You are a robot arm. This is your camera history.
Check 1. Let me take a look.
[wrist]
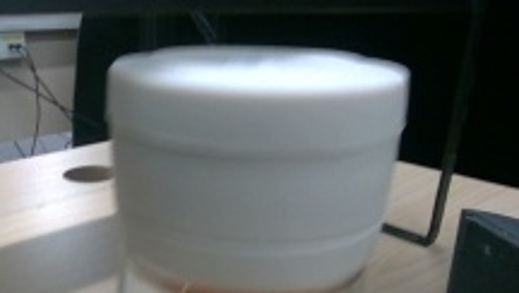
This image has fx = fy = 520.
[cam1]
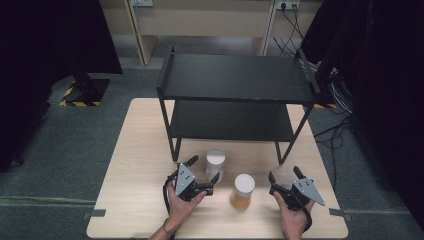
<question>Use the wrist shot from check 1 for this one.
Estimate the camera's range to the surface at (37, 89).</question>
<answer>134 cm</answer>
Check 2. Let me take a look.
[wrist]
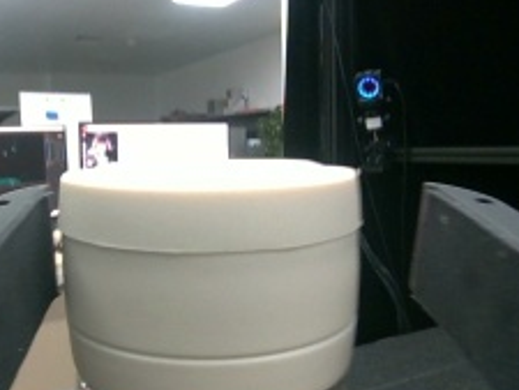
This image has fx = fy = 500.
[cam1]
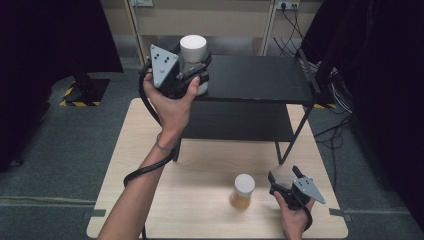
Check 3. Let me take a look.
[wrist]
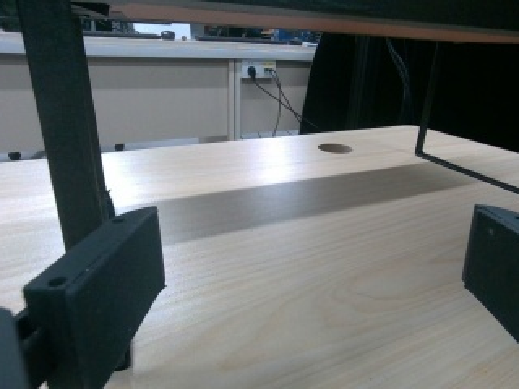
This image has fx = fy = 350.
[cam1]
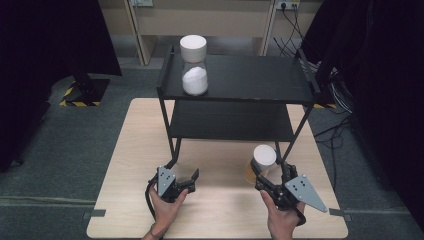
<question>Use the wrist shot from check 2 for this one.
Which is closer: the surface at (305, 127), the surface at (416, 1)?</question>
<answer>the surface at (416, 1)</answer>
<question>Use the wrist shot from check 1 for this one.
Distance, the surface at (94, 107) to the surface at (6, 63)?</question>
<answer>26 cm</answer>
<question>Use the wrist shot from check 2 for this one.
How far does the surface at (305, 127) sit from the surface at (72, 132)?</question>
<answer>85 cm</answer>
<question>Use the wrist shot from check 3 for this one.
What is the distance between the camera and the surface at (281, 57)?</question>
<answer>141 cm</answer>
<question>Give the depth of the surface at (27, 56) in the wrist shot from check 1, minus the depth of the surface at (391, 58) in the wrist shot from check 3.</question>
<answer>17 cm</answer>
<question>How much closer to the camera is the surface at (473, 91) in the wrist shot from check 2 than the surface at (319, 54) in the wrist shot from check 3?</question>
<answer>21 cm</answer>
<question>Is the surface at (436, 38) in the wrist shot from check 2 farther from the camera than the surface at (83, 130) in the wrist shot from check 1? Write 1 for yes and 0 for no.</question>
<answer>0</answer>
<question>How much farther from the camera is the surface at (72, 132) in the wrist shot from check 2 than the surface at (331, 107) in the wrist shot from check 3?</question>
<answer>40 cm</answer>
